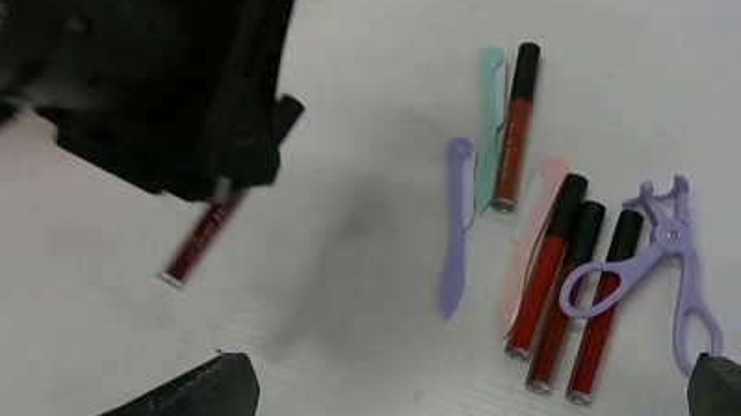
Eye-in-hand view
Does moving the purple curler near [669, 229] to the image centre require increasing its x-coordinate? no
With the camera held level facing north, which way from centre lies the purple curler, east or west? east
